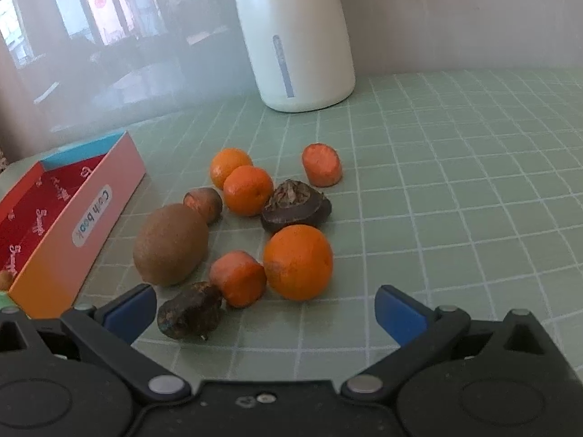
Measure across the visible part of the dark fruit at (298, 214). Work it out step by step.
Real span ~ 3.8 cm
Opposite edges: (271, 197), (317, 226)
Apparent span = sqrt((317 - 271)**2 + (226 - 197)**2) = 54 px
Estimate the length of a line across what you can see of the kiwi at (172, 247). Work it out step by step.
Real span ~ 4.6 cm
Opposite edges: (140, 229), (199, 262)
Apparent span = sqrt((199 - 140)**2 + (262 - 229)**2) = 68 px
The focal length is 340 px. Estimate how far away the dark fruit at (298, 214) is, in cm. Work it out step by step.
Depth = focal length * real span / apparent span = 340 * 3.8 / 54 = 23.9 cm
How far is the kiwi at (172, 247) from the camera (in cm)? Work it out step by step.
Depth = focal length * real span / apparent span = 340 * 4.6 / 68 = 23.0 cm
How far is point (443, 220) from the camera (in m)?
0.206
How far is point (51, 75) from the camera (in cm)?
53.4
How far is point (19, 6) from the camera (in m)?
0.441
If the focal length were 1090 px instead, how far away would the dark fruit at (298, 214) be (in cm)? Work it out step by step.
Depth = focal length * real span / apparent span = 1090 * 3.8 / 54 = 76.7 cm
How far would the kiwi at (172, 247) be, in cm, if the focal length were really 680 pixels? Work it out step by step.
Depth = focal length * real span / apparent span = 680 * 4.6 / 68 = 46.0 cm
